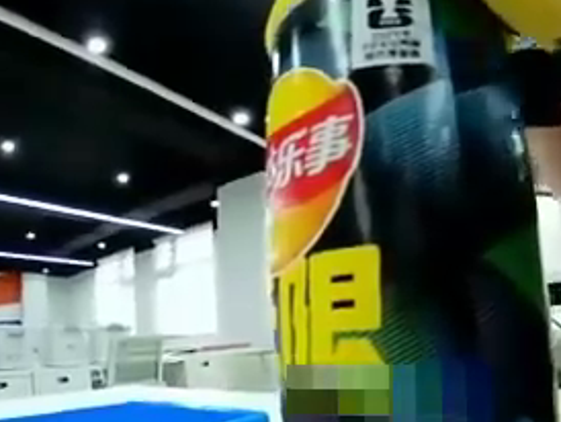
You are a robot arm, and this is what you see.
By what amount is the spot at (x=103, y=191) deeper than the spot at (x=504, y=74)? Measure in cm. 506 cm
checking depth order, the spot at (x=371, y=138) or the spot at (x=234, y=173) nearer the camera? the spot at (x=371, y=138)
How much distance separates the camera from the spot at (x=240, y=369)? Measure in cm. 341 cm
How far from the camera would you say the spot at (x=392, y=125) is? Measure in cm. 8 cm
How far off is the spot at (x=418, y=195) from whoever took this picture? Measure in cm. 7 cm
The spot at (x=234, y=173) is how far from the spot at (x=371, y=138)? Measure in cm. 502 cm
